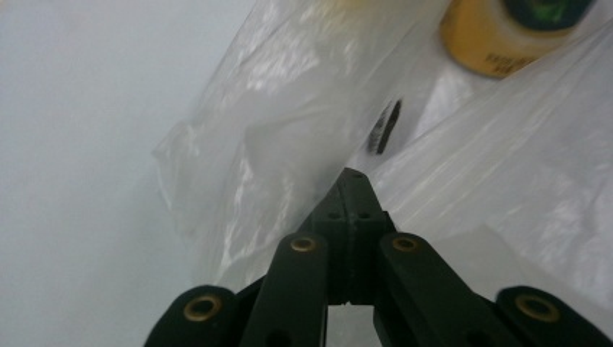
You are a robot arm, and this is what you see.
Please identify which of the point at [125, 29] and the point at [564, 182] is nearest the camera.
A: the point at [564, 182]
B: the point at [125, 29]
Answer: A
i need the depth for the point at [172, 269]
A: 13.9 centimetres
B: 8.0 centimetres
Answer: A
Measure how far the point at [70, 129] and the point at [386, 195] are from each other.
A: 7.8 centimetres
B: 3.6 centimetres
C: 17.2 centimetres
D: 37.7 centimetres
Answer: C
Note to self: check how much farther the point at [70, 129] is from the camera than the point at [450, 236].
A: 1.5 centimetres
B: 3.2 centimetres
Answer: B
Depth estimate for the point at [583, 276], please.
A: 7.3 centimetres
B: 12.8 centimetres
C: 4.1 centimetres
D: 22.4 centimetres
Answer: B
